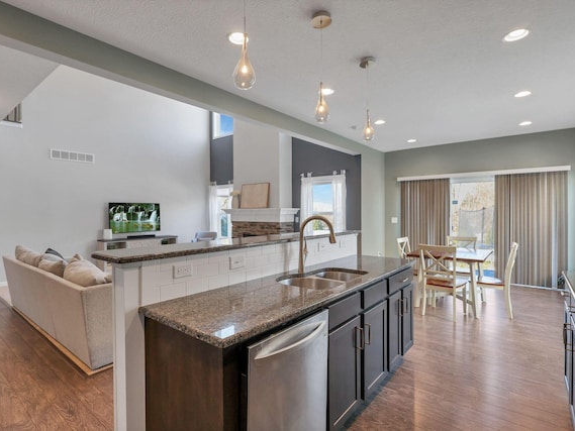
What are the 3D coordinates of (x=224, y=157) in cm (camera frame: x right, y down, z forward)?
(-176, -161, 884)

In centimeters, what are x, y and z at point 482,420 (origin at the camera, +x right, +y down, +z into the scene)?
(126, 133, 207)

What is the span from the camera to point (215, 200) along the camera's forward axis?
9050 millimetres

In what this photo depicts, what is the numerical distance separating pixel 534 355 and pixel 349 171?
4.28 meters

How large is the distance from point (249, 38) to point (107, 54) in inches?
45.7

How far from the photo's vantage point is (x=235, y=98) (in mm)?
3621

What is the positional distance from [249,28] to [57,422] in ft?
9.74

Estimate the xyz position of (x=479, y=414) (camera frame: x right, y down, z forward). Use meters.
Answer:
(1.28, 1.33, 2.13)

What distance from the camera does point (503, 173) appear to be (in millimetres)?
5648

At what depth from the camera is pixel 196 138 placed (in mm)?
8916

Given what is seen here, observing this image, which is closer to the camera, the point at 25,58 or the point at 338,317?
the point at 338,317

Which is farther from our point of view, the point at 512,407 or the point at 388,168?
the point at 388,168

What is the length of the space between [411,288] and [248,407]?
6.77ft

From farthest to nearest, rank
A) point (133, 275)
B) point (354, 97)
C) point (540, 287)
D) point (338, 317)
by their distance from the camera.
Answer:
point (540, 287)
point (354, 97)
point (338, 317)
point (133, 275)

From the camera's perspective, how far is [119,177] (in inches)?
287

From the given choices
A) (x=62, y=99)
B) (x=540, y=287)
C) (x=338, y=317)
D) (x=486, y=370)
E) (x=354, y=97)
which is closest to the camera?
(x=338, y=317)

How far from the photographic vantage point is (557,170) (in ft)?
17.2

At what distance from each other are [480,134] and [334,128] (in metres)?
2.63

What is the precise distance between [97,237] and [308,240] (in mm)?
6124

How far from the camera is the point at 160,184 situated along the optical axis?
8.10m

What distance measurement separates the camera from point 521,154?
18.2 ft

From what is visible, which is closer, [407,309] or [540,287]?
[407,309]

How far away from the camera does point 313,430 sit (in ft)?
5.08
